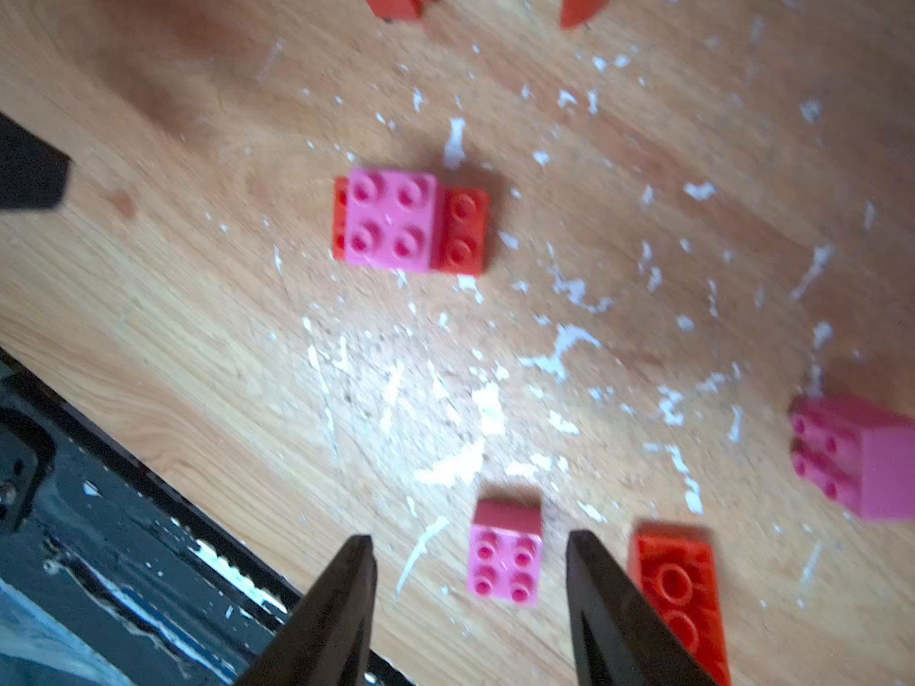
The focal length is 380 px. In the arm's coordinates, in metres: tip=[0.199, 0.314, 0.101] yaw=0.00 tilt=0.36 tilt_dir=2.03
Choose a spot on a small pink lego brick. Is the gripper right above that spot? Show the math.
Small pink lego brick: at (506, 530)
Going straight down, the gripper lands at: (504, 420)
Offset right in the picture ≈ 0.004 m
Offset up in the picture ≈ -0.041 m
Picture right, in the arm's axes = (cos(yaw), sin(yaw)) = (cos(0.00), sin(0.00)) = (1.000, 0.000)
Picture up, in the arm's axes = (-sin(yaw), cos(yaw)) = (0.000, 1.000)
Move = offset right × picture right + offset up × picture up = 0.004 × (1.000, 0.000) + (-0.041) × (0.000, 1.000) = (0.004, -0.041) m
Goal = tip + move = (0.199, 0.314) + (0.004, -0.041) = (0.203, 0.273) m
Length of the move = √(0.004² + (-0.041)²) = 0.041 m
Lined up (within 0.02 m)? 0.041 ≥ 0.02, so no
